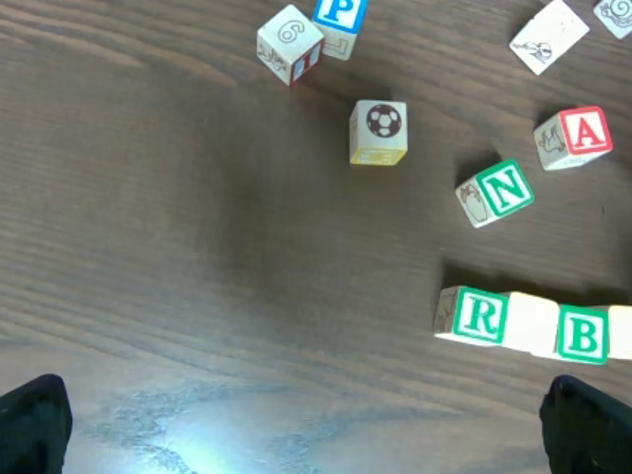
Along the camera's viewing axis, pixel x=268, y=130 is 307 mm out.
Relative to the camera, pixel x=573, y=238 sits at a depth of 318 mm.
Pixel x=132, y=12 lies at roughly 312 mm from the camera.
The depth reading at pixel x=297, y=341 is 286 mm.
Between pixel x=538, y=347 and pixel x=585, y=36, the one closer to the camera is pixel x=538, y=347.
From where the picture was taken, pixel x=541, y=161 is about 325 mm away.
